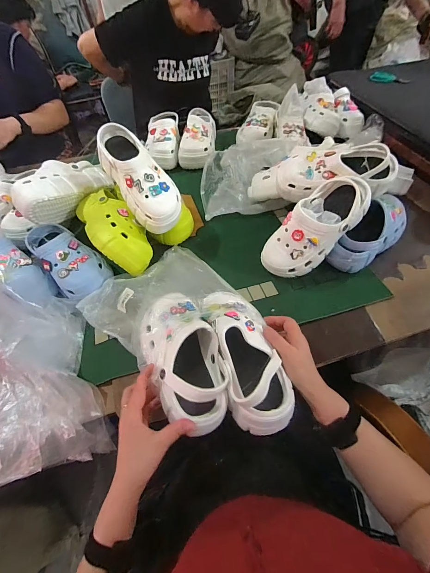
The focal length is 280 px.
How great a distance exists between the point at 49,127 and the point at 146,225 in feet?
2.83

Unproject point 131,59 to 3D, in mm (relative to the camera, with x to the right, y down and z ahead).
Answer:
(-339, -917, 1129)

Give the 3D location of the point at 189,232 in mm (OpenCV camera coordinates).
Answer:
(-66, -140, 729)

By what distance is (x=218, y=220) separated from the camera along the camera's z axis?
31.19 inches

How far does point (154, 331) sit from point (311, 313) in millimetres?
342

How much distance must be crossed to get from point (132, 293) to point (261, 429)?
34.9 cm

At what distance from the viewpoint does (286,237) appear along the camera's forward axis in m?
0.60

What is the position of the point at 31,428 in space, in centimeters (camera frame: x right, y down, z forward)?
(-30.0, 23.2, 45.7)

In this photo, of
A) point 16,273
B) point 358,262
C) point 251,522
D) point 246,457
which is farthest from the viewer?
point 358,262

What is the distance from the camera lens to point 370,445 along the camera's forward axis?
39.1 cm

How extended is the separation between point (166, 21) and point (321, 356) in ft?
4.14

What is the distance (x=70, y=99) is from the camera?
2227 millimetres

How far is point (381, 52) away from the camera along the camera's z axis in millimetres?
1936

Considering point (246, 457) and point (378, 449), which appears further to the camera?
point (246, 457)

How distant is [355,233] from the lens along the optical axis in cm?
67.4

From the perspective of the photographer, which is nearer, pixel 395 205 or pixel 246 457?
pixel 246 457

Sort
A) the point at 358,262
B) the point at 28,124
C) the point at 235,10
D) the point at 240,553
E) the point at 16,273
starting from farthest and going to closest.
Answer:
the point at 28,124, the point at 235,10, the point at 358,262, the point at 16,273, the point at 240,553

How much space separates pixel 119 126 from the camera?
2.025ft

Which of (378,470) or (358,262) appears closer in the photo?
(378,470)

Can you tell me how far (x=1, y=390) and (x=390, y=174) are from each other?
888 millimetres

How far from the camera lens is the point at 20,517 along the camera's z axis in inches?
33.40

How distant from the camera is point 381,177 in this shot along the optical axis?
629 millimetres

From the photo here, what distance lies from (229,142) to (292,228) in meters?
0.67
